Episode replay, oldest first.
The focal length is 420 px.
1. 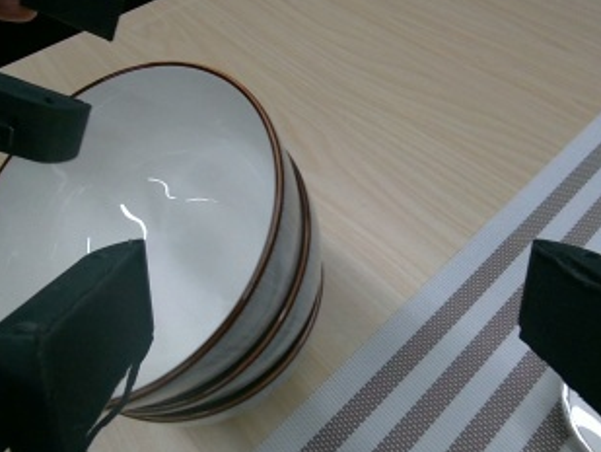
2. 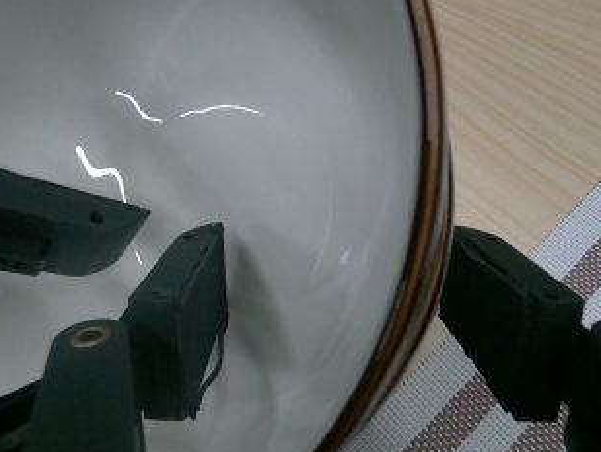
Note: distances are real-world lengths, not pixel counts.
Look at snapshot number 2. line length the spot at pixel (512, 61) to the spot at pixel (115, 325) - 9.0 inches
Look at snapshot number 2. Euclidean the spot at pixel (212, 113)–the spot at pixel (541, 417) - 5.1 inches
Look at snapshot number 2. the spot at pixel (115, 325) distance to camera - 2.6 inches
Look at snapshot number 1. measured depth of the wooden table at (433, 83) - 13.4 inches
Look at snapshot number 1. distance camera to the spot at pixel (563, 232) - 10.0 inches
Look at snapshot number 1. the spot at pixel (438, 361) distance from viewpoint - 8.5 inches
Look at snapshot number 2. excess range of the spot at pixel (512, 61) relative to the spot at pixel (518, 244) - 1.7 inches
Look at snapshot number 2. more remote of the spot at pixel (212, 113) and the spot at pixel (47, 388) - The spot at pixel (212, 113)
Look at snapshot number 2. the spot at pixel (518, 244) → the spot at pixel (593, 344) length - 4.7 inches
